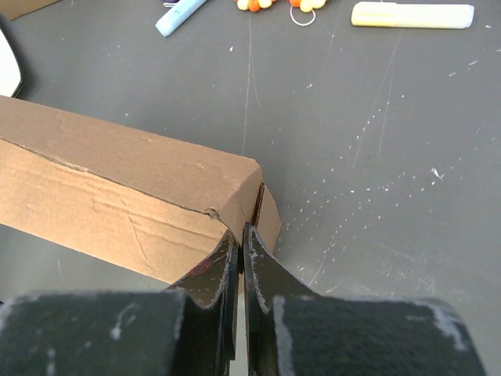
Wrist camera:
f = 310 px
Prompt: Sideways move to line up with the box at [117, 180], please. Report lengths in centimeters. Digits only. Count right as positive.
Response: -6.4

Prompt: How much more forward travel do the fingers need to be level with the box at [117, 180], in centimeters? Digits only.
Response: 2.4

